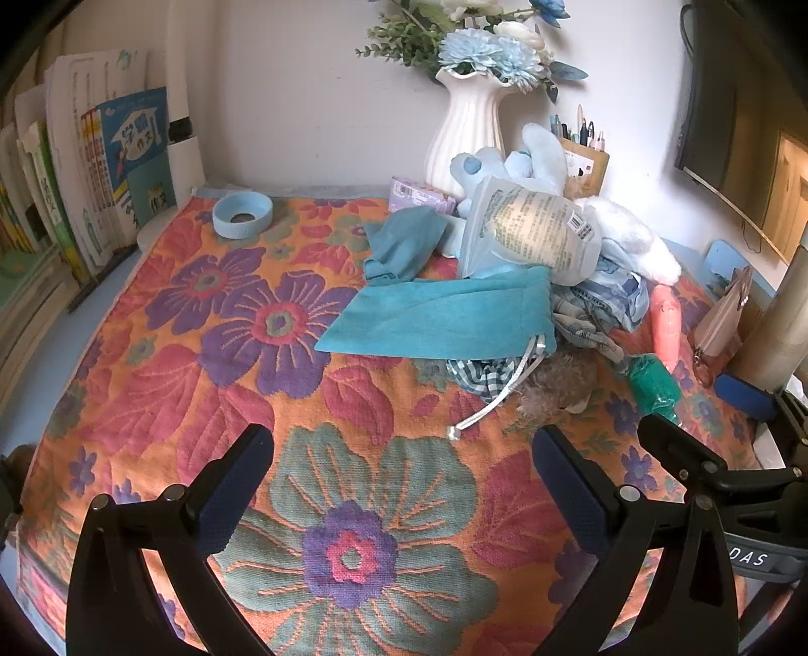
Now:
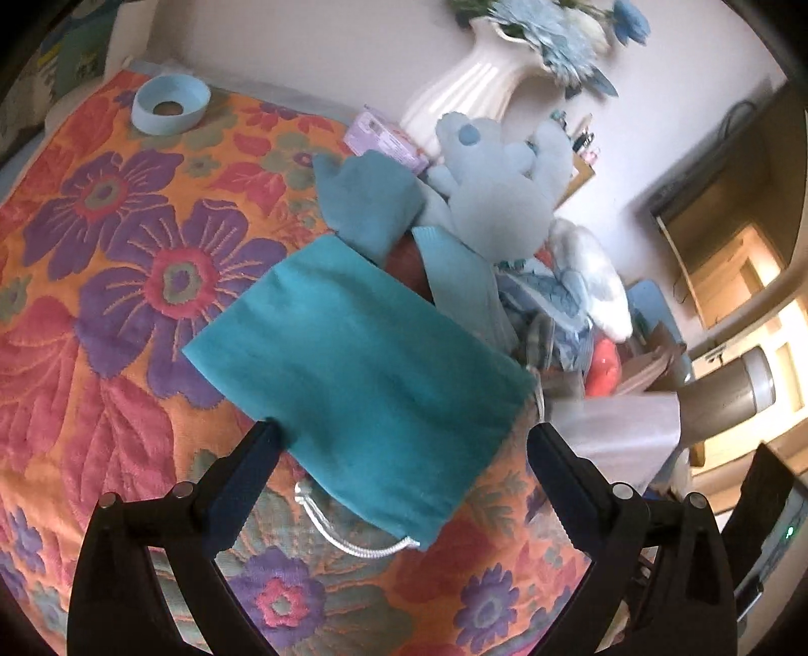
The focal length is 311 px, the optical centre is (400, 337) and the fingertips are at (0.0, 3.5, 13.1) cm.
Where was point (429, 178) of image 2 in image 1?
[459, 212]
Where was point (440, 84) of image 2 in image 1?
[440, 137]
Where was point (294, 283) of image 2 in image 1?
[368, 310]
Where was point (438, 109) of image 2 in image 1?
[447, 157]
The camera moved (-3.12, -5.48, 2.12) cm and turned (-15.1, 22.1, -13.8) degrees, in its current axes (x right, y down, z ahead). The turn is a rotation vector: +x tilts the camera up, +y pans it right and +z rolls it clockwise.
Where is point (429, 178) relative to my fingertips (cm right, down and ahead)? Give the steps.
Match in image 1: (459, 212)
Lens distortion: too large to triangulate
Depth by eye ≈ 21.4 cm
Right of the camera ≈ 2.2 cm
Down from the camera ≈ -12.1 cm
From the fingertips = (right, down, depth) - fingertips = (2.2, -12.1, 21.4) - (0.0, 3.5, 13.1) = (2.2, -15.6, 8.3) cm
Is that point where the fingertips would close? no
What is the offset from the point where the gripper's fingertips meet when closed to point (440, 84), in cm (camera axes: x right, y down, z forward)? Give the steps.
Match in image 1: (440, 137)
Lens distortion: too large to triangulate
Depth by eye ≈ 20.0 cm
Right of the camera ≈ 3.4 cm
Down from the camera ≈ -21.7 cm
From the fingertips = (right, down, depth) - fingertips = (3.4, -21.7, 20.0) - (0.0, 3.5, 13.1) = (3.4, -25.2, 6.9) cm
Is that point where the fingertips would close? no
